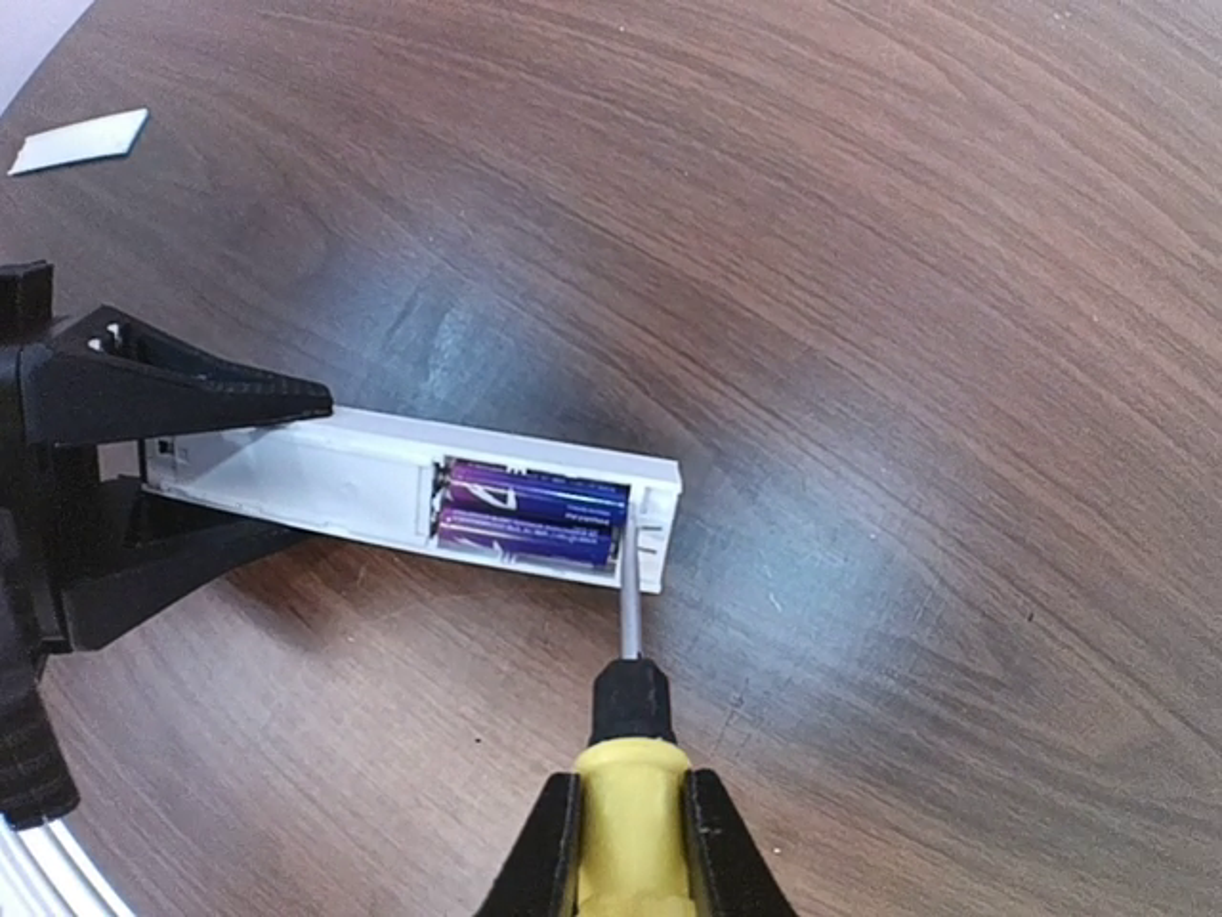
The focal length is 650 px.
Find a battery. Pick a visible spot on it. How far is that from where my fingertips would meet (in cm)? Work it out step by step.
Where the fingertips would meet: at (630, 801), depth ~ 9.2 cm
Battery: at (531, 495), depth ~ 15.2 cm
Ahead = object depth - fingertip depth = 15.2 - 9.2 = 6.0 cm
Right of the fingertips ~ -2.3 cm
Down from the fingertips ~ -4.5 cm
Distance = sqrt(ahead**2 + right**2 + down**2) = sqrt(6.0**2 + (-2.3)**2 + (-4.5)**2) = 7.8 cm
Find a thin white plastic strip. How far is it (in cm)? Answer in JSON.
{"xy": [104, 138], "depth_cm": 25.3}
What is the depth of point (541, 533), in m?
0.15
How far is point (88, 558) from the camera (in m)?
0.12
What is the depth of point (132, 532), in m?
0.14
